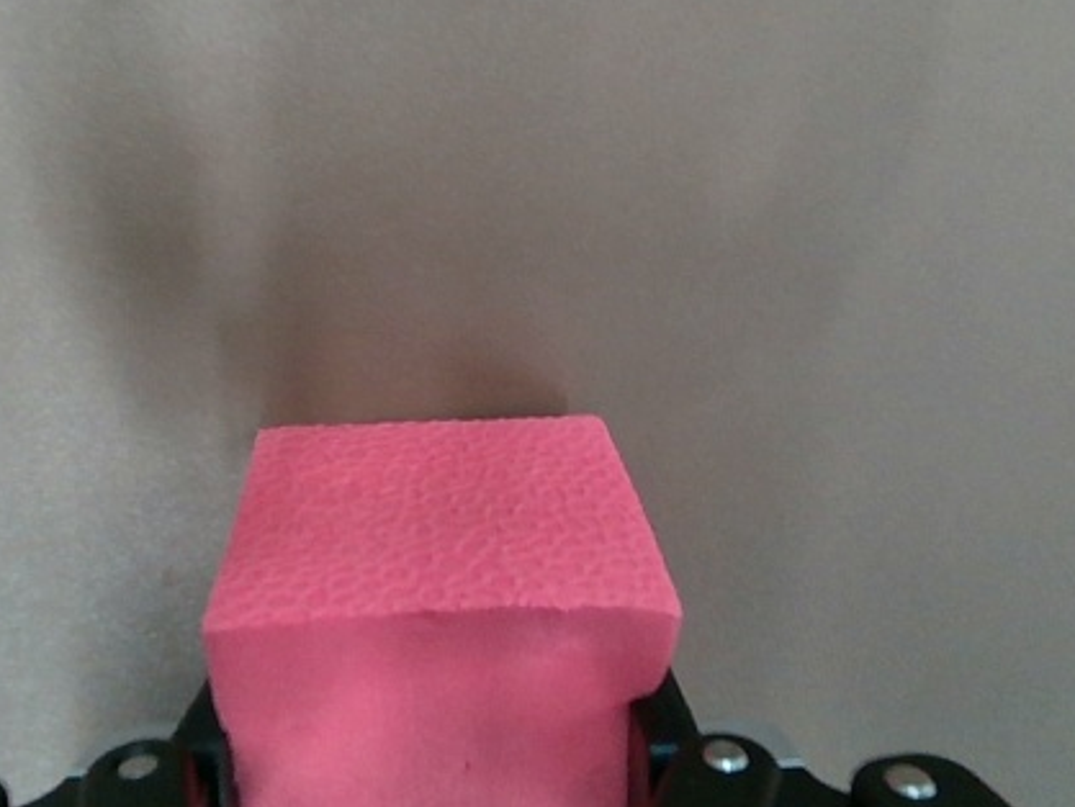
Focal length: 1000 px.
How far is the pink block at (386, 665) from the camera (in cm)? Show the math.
Actual size ≈ 5.5 cm
Edge pixels: (209, 665), (667, 665)
Size in pixels = 667 - 209 = 458 px
Depth = focal length * actual size / size in pixels = 1000 * 5.5 / 458 = 12.0 cm
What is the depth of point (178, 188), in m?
0.157
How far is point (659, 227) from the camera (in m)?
0.173
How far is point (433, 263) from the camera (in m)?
0.168
